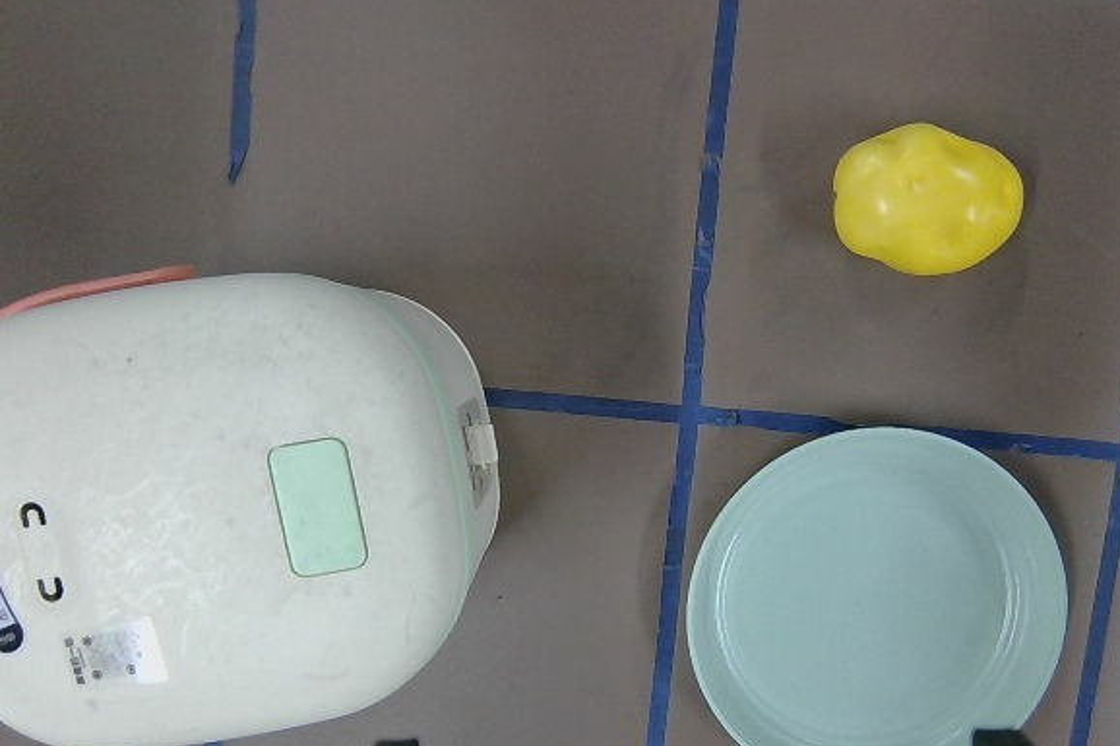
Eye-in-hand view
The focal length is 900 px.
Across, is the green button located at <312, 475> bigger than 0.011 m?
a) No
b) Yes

b

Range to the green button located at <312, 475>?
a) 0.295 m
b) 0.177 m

a

